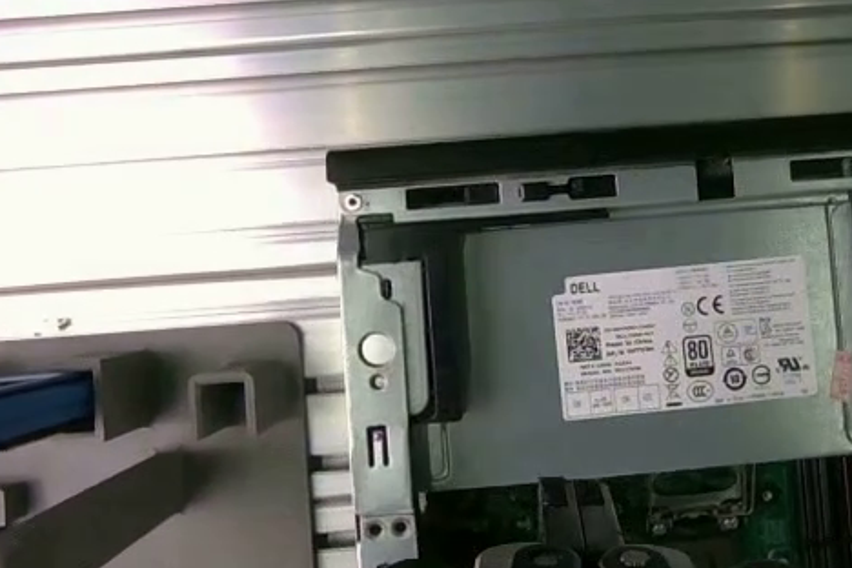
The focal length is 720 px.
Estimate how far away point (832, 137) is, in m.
0.209
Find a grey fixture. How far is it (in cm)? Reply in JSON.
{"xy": [223, 408], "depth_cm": 34.2}
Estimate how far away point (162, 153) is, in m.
0.375
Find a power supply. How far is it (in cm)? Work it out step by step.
Location: (676, 335)
Endpoints: (626, 215), (648, 471)
Size in pixels = √((648 - 626)² + (471 - 215)²) = 257 px
True size ≈ 7.7 cm
Distance from the camera = focal length · true size / size in pixels = 720 · 7.7 / 257 = 21.6 cm
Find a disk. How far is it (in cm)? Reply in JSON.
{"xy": [11, 408], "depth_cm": 27.9}
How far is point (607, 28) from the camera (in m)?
0.382
